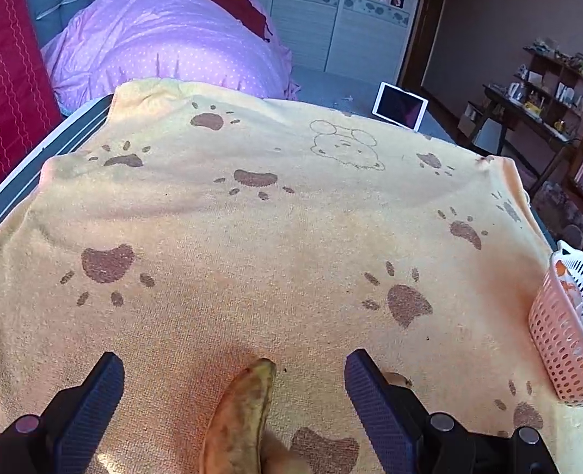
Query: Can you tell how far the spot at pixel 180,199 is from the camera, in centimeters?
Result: It's about 28.1 centimeters away.
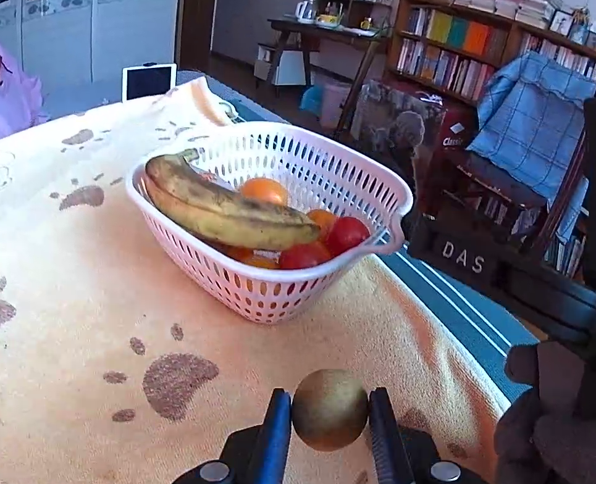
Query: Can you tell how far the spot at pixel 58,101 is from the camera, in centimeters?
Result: It's about 177.3 centimeters away.
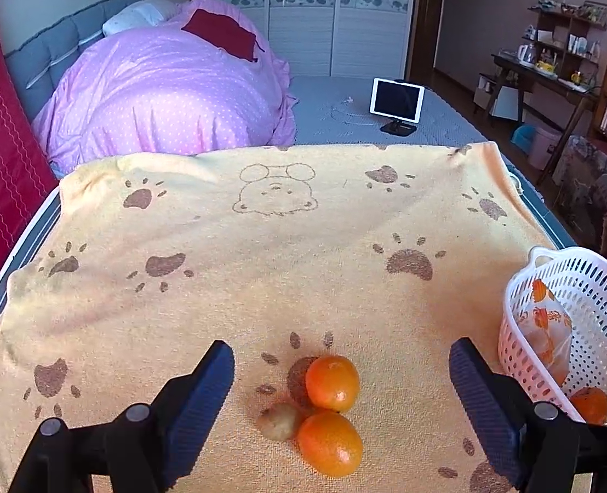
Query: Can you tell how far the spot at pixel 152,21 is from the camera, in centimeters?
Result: It's about 142.5 centimeters away.
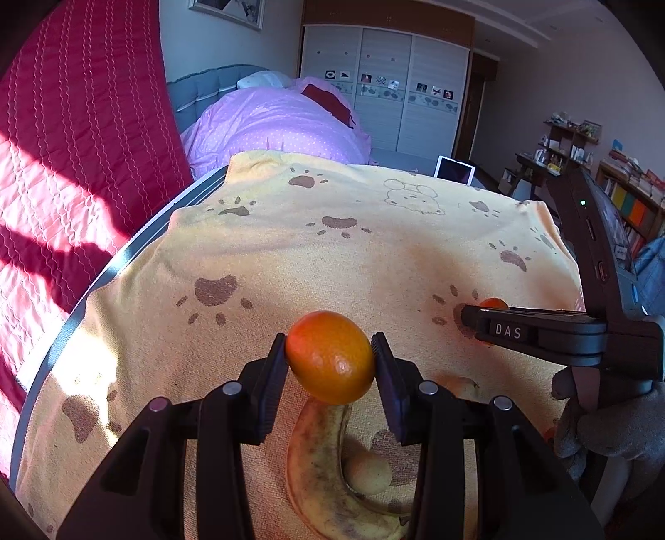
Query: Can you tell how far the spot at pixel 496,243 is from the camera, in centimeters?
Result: It's about 30.6 centimeters away.
